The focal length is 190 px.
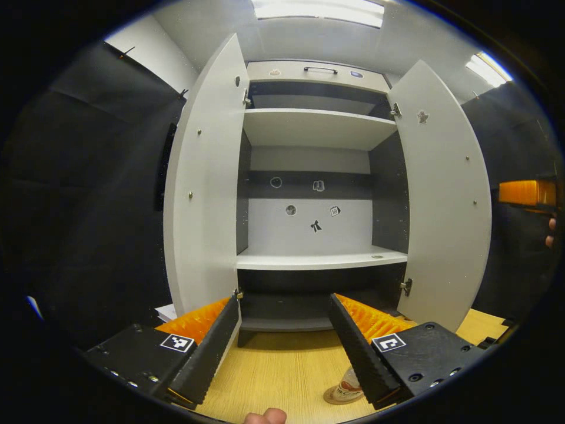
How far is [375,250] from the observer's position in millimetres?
560

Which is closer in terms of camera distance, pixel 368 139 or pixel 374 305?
pixel 374 305

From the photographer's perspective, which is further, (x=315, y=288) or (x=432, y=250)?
(x=315, y=288)

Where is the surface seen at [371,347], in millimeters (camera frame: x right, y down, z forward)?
(46, 79, 65)

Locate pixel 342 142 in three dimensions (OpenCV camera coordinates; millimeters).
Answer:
(219, -287, 620)

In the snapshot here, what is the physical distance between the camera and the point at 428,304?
0.283 meters

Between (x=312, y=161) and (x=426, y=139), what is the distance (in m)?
0.427

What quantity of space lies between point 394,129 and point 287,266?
0.545m

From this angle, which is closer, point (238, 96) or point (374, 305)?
point (238, 96)

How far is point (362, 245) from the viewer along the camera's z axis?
68.6 centimetres

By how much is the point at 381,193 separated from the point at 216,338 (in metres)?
0.666

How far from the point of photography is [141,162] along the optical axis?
716mm

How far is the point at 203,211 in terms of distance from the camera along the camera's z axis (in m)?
0.246

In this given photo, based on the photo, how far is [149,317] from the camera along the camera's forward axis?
64.9 cm

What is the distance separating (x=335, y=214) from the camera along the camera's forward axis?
682 millimetres

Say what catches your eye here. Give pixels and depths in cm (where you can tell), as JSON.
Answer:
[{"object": "coaster", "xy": [333, 398]}, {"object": "wooden tabletop", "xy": [285, 371]}, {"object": "open cabinet", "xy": [315, 176], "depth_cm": 67.7}]

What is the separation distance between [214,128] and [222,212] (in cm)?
16.6

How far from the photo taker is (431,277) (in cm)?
30.2
